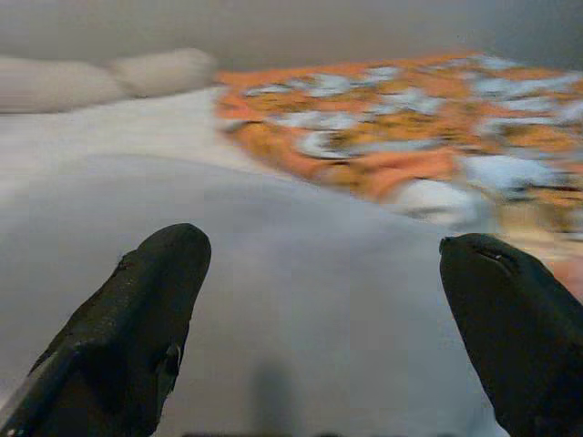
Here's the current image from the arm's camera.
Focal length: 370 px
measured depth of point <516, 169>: 19.1 inches
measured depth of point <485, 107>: 31.0 inches
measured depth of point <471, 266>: 3.5 inches
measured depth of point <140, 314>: 2.5 inches
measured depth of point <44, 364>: 2.2 inches
